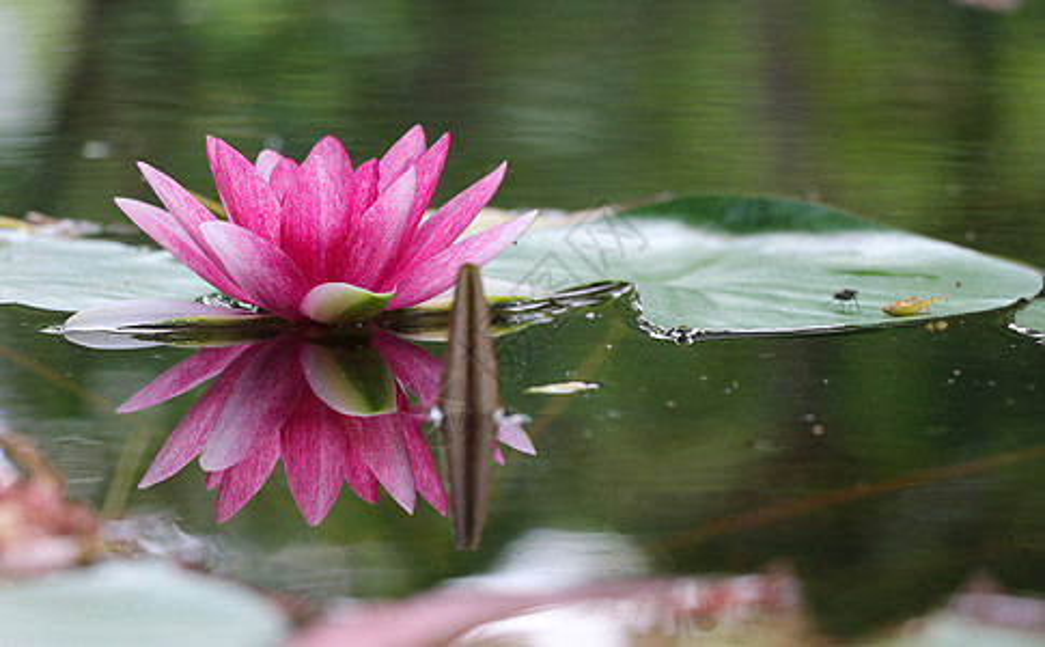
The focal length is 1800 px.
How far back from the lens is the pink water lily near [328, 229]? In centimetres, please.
around 50 centimetres
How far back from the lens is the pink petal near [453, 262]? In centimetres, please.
around 51 centimetres
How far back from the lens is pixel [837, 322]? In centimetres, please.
around 53 centimetres
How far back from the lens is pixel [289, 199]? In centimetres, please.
around 50 centimetres
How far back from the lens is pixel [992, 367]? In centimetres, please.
around 49 centimetres
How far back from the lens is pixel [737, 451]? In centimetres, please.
around 43 centimetres
